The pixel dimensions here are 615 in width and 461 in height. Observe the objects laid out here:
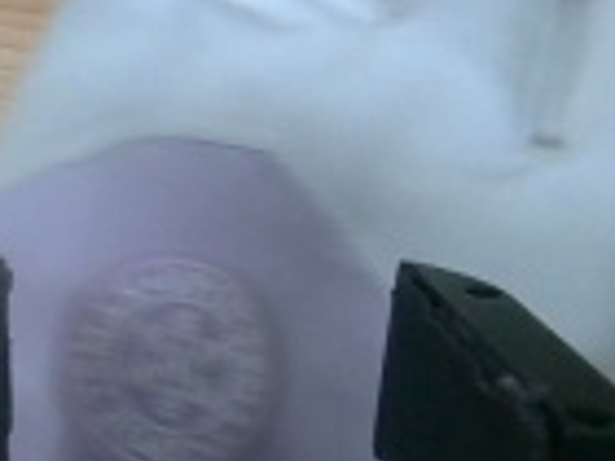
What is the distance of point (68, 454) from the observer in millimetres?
116

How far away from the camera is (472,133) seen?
0.134 metres

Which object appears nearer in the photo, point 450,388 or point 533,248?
point 450,388

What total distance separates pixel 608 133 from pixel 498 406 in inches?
2.77

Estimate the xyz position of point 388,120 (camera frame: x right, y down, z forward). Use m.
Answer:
(0.010, -0.015, 0.135)

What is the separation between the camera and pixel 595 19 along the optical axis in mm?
156

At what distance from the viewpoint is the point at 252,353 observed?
4.42 inches

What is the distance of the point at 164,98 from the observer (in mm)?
149

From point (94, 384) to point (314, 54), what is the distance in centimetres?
5.9

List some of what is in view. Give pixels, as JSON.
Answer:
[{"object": "round badge", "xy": [173, 370]}]

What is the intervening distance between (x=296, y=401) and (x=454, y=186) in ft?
0.122

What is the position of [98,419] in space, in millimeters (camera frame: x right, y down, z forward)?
(-26, 23, 115)

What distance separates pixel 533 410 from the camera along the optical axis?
7.3 cm

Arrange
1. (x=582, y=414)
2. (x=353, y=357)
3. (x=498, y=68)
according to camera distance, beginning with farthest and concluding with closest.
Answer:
(x=498, y=68)
(x=353, y=357)
(x=582, y=414)

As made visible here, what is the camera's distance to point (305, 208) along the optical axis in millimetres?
126

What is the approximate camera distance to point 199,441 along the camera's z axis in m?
0.110

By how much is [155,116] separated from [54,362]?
0.147 feet
